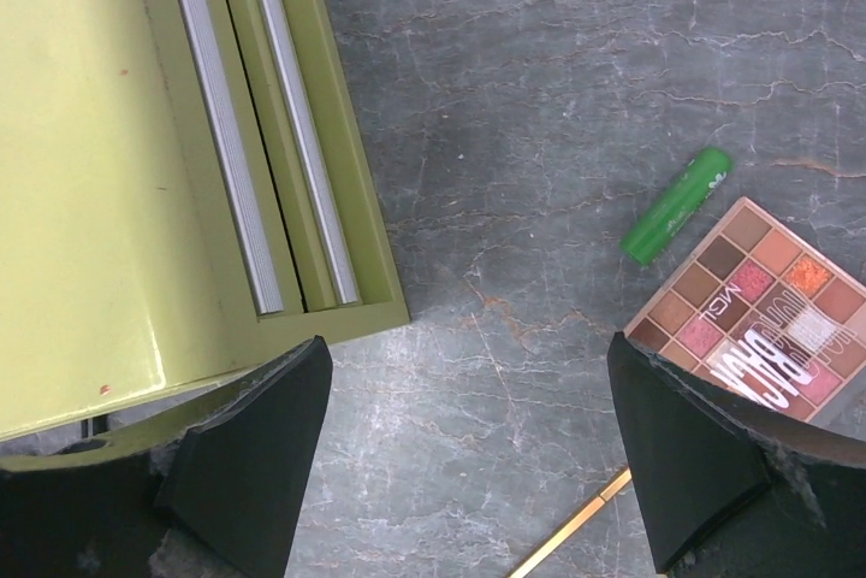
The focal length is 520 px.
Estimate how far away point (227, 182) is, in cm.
17.6
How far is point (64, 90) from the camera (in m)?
0.142
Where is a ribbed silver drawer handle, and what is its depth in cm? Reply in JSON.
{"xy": [205, 72], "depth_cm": 17.9}
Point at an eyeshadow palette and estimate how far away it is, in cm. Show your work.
Position in the image: (761, 318)
Edges: (683, 264), (855, 395)
Apparent size = √((855 - 683)² + (395 - 264)²) = 216 px
Real size ≈ 10.7 cm
Distance from the camera = focal length × real size / apparent size = 520 × 10.7 / 216 = 25.8 cm
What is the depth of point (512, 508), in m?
0.307
